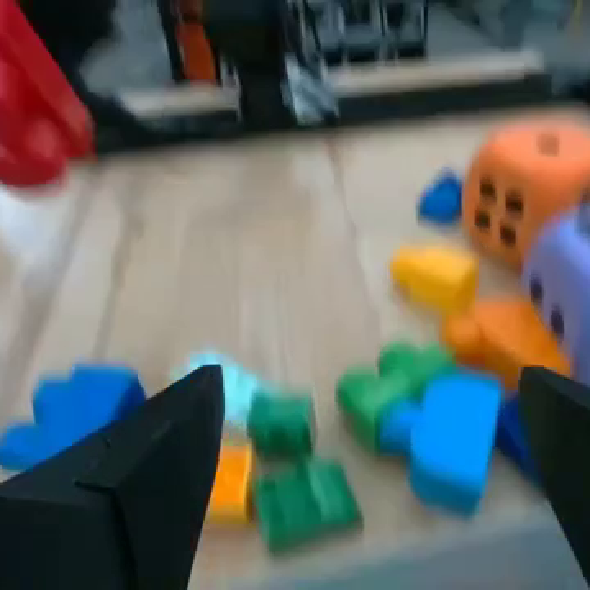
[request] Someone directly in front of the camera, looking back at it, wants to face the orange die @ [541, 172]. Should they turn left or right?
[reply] left
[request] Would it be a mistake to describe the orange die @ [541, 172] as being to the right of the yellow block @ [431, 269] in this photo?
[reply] no
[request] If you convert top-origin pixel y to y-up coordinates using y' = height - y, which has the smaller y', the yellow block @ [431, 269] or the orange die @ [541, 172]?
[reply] the yellow block
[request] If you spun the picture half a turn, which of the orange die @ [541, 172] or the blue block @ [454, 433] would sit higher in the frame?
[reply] the blue block
